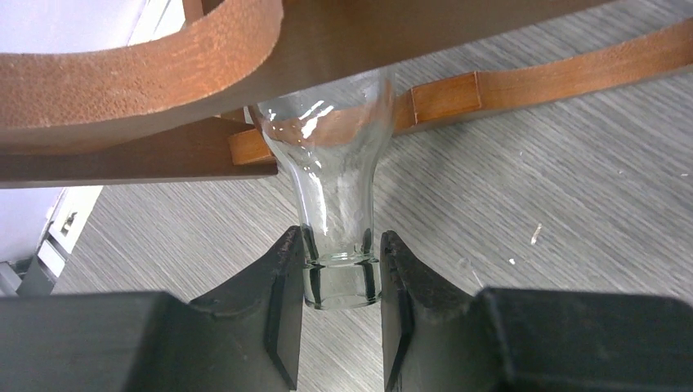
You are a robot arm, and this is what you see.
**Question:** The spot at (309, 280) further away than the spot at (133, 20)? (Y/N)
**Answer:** N

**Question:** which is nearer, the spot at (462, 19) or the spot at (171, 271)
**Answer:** the spot at (462, 19)

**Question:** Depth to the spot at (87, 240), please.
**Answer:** 27.8 centimeters

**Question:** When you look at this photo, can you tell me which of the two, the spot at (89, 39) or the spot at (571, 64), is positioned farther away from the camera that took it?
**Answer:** the spot at (89, 39)

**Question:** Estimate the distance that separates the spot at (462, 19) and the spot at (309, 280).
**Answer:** 10.0 centimeters

